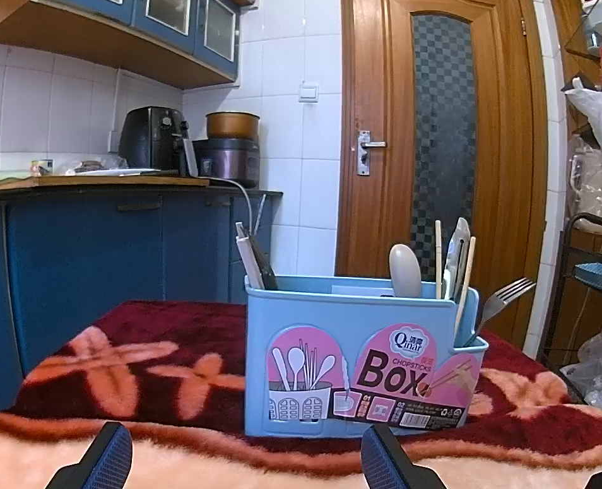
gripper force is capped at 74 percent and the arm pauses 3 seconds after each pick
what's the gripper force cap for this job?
it's capped at 74 percent.
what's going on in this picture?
a light blue utensil box with a pink label sits on a dark red and orange blanket in a kitchen, with two gripper fingers at the bottom of the view.
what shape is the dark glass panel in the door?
it's a tall, narrow panel with a curved top.
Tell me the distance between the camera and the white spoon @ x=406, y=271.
Roughly 1.0 ft.
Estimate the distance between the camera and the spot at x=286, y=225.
Maybe 5.6 ft.
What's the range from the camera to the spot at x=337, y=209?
About 5.3 ft from the camera.
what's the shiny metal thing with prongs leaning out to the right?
that's a fork.
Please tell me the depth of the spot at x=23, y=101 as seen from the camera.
Around 3.2 ft.
